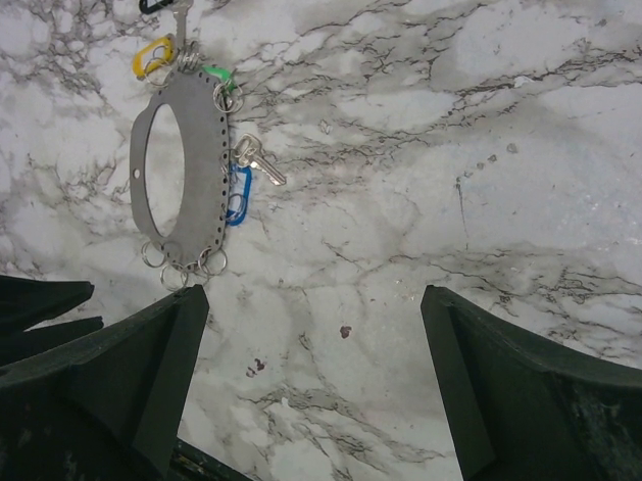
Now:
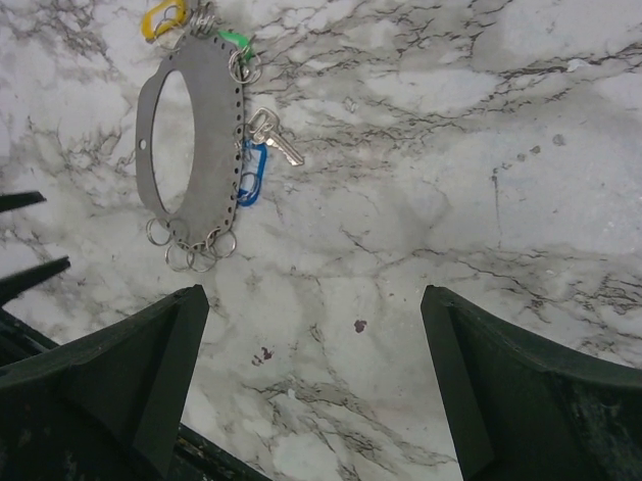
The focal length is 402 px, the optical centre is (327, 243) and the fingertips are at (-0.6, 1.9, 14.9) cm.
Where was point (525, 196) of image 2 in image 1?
[486, 201]
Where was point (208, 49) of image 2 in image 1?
[194, 83]
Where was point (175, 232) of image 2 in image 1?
[169, 253]
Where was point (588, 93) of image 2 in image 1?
[534, 105]
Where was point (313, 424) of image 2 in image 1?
[307, 430]
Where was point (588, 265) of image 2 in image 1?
[547, 260]
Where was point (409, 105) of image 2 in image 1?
[378, 124]
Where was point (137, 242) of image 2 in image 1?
[133, 266]
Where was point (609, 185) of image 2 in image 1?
[559, 186]
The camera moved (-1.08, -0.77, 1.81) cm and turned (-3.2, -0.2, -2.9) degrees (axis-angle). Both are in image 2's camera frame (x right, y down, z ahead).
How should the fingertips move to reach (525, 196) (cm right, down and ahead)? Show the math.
Same point in image 1: (486, 201)
Lens distortion: small
Without the rotation = (486, 201) rotated by (3.2, 0.2, 2.9) degrees = (491, 186)
Parallax in x = 491 - 525 = -34 px
Pixels from centre = 491 - 327 = 164 px
Depth = (focal length × move right - pixels from centre × move ahead) / parallax = (402 × (-1.08) - 164 × 1.81) / (-34) = (-434.16 - 296.84) / (-34) = -731 / (-34) = 21.5 cm
Right of the camera = (x - centre x) × depth / focal length = (525 - 327) × 21.5 / 402 = 10.6 cm
Down from the camera = (y - centre y) × depth / focal length = (196 - 243) × 21.5 / 402 = -2.5 cm
From the fingertips = (right, down, depth) - fingertips = (10.6, -2.5, 21.5) - (-0.6, 1.9, 14.9) = (11.2, -4.4, 6.6) cm
If I closed now, would that point be between the fingertips? no
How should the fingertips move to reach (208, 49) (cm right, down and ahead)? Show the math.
Same point in image 1: (194, 83)
Lens distortion: small
Without the rotation = (194, 83) rotated by (3.2, 0.2, 2.9) degrees = (201, 50)
Parallax in x = 201 - 208 = -7 px, too small to triangulate
Estimated depth ≈ 30.2 cm
Right of the camera ≈ -9.1 cm
Down from the camera ≈ -14.8 cm
From the fingertips = (right, down, depth) - fingertips = (-9.1, -14.8, 30.2) - (-0.6, 1.9, 14.9) = (-8.5, -16.7, 15.3) cm
If I closed now, would that point be between the fingertips? no
